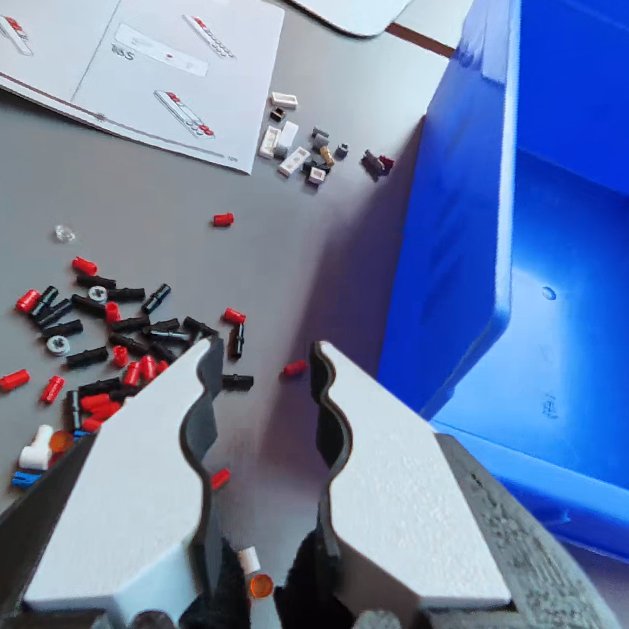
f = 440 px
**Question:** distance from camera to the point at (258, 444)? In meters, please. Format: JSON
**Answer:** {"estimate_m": 0.172}

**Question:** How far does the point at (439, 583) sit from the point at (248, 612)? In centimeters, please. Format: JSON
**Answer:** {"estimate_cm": 10.7}

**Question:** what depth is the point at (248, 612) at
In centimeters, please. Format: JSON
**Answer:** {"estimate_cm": 13.6}

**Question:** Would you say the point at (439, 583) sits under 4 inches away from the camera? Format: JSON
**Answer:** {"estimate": true}

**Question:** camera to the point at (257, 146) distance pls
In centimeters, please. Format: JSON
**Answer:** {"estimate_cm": 27.4}

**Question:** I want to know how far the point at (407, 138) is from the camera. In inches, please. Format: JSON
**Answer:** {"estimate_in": 12.8}

